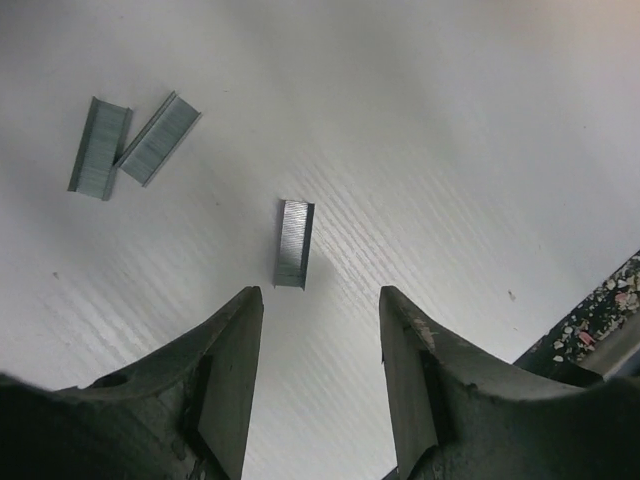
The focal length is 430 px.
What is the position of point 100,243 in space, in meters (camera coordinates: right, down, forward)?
(-0.085, 0.001, 0.168)

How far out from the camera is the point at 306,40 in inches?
6.93

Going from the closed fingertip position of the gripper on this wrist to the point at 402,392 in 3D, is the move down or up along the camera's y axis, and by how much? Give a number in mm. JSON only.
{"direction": "down", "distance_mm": 18}

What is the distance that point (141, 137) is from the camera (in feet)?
0.54

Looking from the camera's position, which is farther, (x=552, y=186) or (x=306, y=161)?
(x=552, y=186)

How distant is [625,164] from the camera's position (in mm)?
212

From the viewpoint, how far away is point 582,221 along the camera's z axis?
0.21 metres

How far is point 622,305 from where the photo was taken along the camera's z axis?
9.34 inches

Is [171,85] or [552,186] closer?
[171,85]

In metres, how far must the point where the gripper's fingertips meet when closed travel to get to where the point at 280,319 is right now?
0.04

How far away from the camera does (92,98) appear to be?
16.2 cm

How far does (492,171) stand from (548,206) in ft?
0.12

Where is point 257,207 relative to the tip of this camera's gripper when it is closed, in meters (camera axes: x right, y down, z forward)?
(-0.026, -0.032, 0.029)

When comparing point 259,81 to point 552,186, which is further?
point 552,186

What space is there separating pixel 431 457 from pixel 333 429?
126 millimetres

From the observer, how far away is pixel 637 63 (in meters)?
0.21

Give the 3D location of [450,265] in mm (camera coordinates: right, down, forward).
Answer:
(60, 12, 198)

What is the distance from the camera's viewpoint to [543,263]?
208mm

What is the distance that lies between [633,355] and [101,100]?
277 mm

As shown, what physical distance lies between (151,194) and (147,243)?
1.9 cm

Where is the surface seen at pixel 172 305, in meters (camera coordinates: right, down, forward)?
(-0.060, 0.026, 0.175)

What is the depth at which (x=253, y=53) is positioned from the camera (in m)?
0.17

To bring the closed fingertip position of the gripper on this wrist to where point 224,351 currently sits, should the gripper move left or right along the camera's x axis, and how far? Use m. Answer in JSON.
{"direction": "left", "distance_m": 0.020}

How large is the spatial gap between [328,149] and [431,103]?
51 mm
